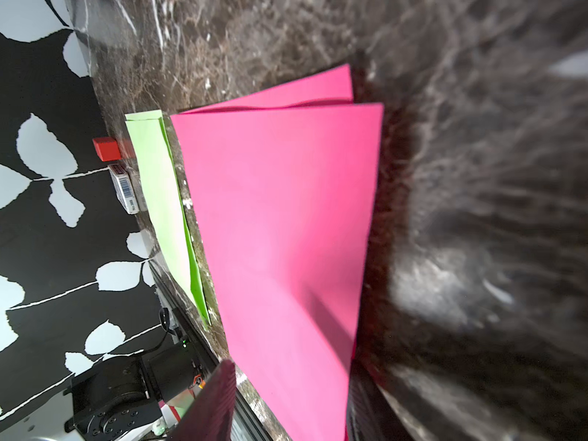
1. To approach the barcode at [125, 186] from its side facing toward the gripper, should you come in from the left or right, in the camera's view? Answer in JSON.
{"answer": "right"}
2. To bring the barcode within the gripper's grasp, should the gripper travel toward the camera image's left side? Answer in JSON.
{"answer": "yes"}
